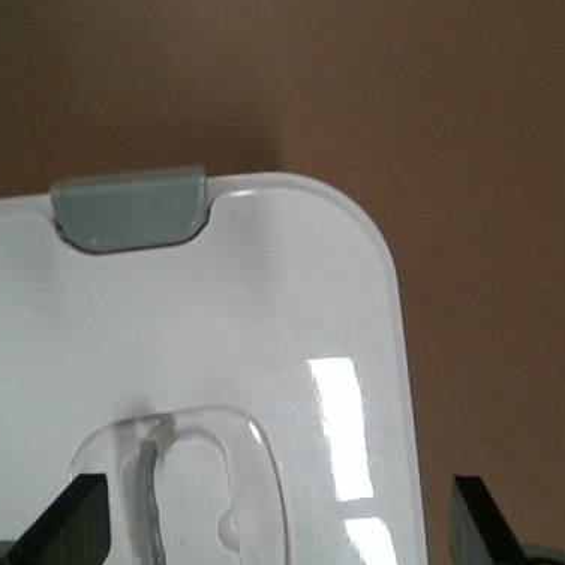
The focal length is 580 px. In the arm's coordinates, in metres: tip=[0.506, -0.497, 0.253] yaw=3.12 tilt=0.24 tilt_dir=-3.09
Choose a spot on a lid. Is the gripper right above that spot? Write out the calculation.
Lid: at (219, 370)
Spot straight below the gripper: (238, 408)
Offset right in the image ≈ -0.008 m
Offset up in the image ≈ 0.019 m
Image right, in the arm's axes = (cos(yaw), sin(yaw)) = (cos(3.12), sin(3.12)) = (-1.000, 0.022)
Image up, in the arm's axes = (-sin(yaw), cos(yaw)) = (-0.022, -1.000)
Move = offset right × image right + offset up × image up = -0.008 × (-1.000, 0.022) + 0.019 × (-0.022, -1.000) = (0.008, -0.019) m
Target = tip + move = (0.506, -0.497) + (0.008, -0.019) = (0.514, -0.516) m
Length of the move = √(0.008² + (-0.019)²) = 0.021 m
Lined up (within 0.02 m)? 0.021 ≥ 0.02, so no
